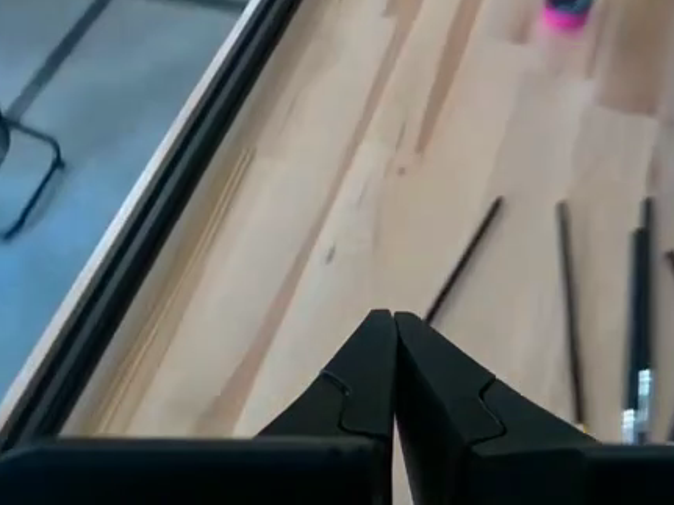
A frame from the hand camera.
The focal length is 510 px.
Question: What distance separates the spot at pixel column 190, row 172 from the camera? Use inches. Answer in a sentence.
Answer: The camera is separated from the spot at pixel column 190, row 172 by 13.3 inches.

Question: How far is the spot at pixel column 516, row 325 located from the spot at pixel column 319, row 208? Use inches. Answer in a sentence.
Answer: Measured in 3D, the distance from the spot at pixel column 516, row 325 to the spot at pixel column 319, row 208 is 5.4 inches.

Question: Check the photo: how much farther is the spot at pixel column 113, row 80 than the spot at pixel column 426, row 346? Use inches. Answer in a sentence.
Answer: In this image, the spot at pixel column 113, row 80 is behind the spot at pixel column 426, row 346 by roughly 60.0 inches.

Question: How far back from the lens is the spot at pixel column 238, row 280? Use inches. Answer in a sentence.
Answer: Measured from the camera, the spot at pixel column 238, row 280 is 12.2 inches away.

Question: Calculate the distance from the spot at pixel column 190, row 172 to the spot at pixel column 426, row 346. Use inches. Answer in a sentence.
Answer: distance from the spot at pixel column 190, row 172 to the spot at pixel column 426, row 346 is roughly 11.2 inches

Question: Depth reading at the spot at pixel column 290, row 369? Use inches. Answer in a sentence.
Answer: The distance between the lens and the spot at pixel column 290, row 369 is 11.1 inches.

